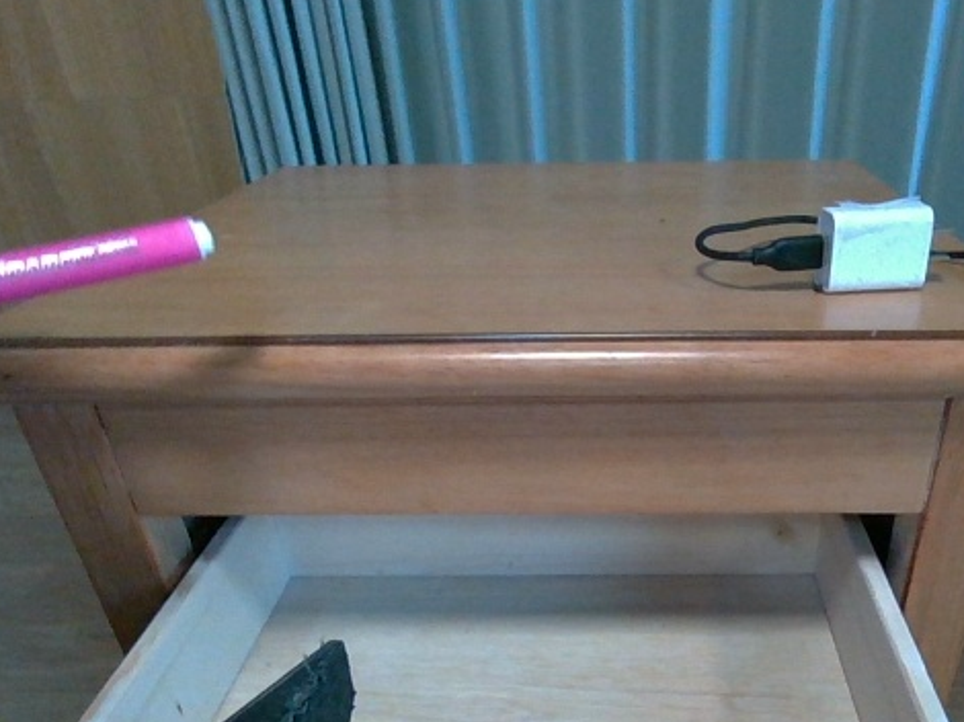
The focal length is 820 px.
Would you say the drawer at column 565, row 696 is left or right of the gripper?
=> left
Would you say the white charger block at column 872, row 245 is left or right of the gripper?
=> right
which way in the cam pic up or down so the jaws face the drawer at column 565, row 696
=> down
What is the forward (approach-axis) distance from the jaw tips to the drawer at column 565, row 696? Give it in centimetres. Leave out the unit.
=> 24.0
